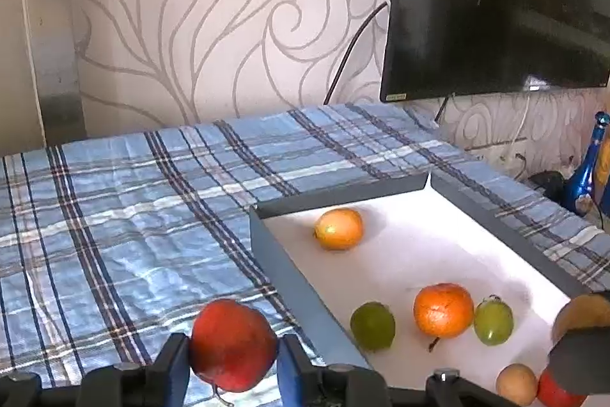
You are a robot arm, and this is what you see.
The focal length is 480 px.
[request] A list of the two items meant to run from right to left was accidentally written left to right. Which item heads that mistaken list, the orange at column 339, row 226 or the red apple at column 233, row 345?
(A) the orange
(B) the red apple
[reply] B
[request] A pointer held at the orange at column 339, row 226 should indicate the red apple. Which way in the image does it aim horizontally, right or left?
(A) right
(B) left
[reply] B
